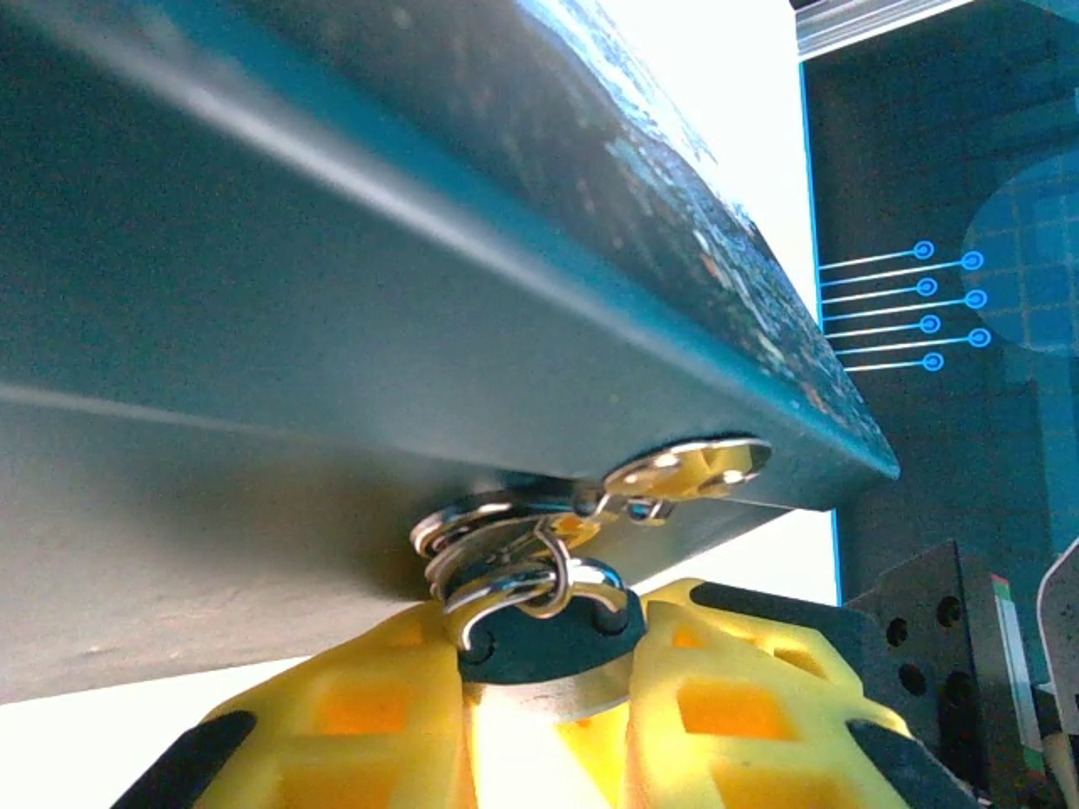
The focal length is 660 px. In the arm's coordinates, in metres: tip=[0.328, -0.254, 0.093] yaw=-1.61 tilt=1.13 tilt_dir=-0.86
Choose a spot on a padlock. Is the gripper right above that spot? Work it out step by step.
Padlock: pixel (536, 626)
Going straight down, the gripper lands at: (225, 603)
Offset right in the image ≈ -0.012 m (measured parallel to the ground, though from here the point appears right of the landing spot)
Offset up in the image ≈ 0.005 m (measured parallel to the ground, though from here the point appears below the landing spot)
Image right, in the arm's axes = (cos(yaw), sin(yaw)) = (cos(-1.61), sin(-1.61)) = (-0.039, -0.999)
Image up, in the arm's axes = (-sin(yaw), cos(yaw)) = (0.999, -0.039)
Move = offset right × image right + offset up × image up = -0.012 × (-0.039, -0.999) + 0.005 × (0.999, -0.039) = (0.005, 0.012) m
New position = tip + move = (0.328, -0.254) + (0.005, 0.012) = (0.333, -0.242) m
Length of the move = √(0.005² + 0.012²) = 0.013 m
Lined up (within 0.02 m)? 0.013 < 0.02, so yes
